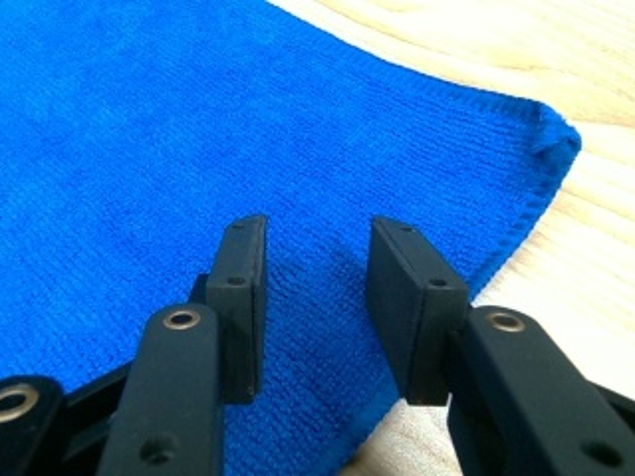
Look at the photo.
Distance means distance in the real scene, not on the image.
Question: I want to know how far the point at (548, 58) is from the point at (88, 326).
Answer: 17.6 cm

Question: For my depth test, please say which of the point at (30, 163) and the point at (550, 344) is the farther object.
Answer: The point at (30, 163)

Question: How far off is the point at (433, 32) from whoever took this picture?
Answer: 17.0 cm

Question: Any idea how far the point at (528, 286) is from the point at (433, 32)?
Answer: 10.7 cm

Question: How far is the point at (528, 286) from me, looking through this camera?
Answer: 11.7 cm

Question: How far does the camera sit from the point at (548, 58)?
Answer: 16.5 cm

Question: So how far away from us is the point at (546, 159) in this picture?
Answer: 11.1 cm

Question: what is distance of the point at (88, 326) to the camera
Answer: 9.2 cm

